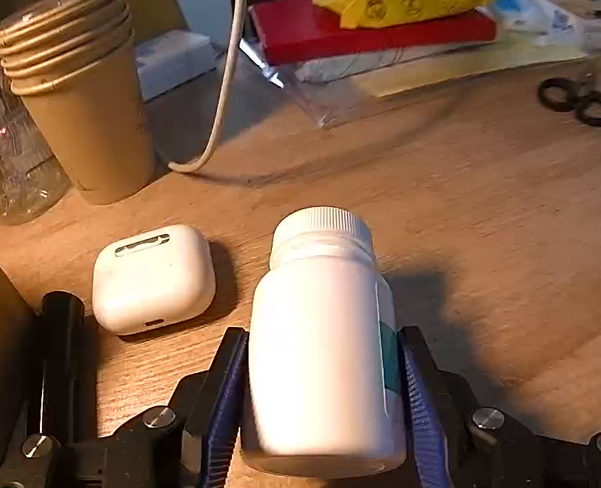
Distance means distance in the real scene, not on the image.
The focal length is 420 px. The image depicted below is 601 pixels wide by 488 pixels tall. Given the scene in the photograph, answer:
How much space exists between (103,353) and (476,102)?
26.0 cm

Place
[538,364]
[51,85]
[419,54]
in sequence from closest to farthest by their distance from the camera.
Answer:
[538,364]
[51,85]
[419,54]

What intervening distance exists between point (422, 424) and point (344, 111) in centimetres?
21.3

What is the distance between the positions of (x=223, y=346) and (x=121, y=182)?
0.493 ft

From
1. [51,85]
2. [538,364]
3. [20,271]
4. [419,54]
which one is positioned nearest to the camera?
[538,364]

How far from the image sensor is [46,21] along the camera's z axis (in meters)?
0.141

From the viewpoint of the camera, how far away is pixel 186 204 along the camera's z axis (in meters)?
0.216

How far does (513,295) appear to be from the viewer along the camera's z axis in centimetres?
15.5

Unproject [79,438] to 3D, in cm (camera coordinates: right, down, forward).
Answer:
(-8.1, 7.1, 12.8)

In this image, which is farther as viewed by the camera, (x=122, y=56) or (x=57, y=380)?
(x=122, y=56)

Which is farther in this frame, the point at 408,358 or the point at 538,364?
the point at 538,364

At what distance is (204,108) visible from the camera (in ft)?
0.936

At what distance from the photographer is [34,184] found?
219 millimetres

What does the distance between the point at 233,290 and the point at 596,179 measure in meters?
0.199

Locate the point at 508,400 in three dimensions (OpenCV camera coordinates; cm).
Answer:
(7.1, 5.5, 12.7)

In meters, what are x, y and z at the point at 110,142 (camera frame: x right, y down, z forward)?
(-0.099, -0.052, 0.200)

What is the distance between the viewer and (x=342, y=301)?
0.351ft

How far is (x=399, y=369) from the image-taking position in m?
0.106

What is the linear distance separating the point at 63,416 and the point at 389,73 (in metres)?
0.276

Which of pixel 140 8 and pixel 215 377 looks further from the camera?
pixel 140 8

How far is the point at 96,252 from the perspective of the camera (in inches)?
7.87

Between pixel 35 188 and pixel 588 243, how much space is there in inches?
11.87

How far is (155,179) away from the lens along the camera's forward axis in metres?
0.235
